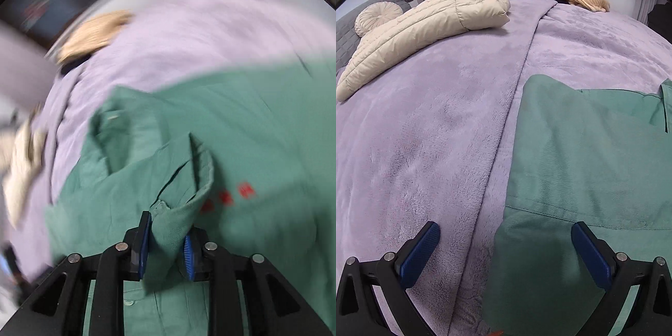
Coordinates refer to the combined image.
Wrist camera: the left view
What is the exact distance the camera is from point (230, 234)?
0.358 feet

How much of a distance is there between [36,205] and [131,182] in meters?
0.382

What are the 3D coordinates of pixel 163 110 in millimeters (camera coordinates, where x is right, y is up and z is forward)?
(-5, 65, 173)

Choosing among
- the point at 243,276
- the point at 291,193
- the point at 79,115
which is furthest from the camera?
the point at 79,115

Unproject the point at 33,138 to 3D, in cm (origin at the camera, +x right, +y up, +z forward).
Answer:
(-45.7, 10.9, 39.5)

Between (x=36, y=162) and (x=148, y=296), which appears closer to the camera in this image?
(x=148, y=296)

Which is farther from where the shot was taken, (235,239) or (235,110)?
(235,110)

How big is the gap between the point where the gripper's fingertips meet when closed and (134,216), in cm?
4.2

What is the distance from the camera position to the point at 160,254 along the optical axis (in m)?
0.098

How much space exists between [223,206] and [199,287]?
73mm

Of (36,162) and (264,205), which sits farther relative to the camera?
(36,162)

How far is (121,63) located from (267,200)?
0.334m

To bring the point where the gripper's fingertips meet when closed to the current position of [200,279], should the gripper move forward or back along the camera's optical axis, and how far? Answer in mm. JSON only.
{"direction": "back", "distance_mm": 62}

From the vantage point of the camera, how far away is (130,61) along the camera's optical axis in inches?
9.57

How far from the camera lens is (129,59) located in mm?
248

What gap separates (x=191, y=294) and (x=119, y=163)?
16.5cm

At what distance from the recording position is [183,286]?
4.43 inches

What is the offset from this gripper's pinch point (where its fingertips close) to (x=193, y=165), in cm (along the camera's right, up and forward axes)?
(2.3, 4.6, 1.0)

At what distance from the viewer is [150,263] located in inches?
3.97

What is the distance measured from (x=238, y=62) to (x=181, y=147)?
4.65 inches

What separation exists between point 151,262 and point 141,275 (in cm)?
3.9

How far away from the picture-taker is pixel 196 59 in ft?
0.555

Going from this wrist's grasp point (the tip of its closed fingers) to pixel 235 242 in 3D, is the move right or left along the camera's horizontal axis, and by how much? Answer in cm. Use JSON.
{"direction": "right", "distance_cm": 5.3}

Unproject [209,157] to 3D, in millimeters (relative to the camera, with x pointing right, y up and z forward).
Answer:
(35, 9, 131)

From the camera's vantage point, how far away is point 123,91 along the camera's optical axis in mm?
199

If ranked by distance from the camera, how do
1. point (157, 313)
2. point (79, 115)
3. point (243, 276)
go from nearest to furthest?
1. point (243, 276)
2. point (157, 313)
3. point (79, 115)

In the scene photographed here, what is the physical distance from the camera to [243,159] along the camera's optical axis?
0.387ft
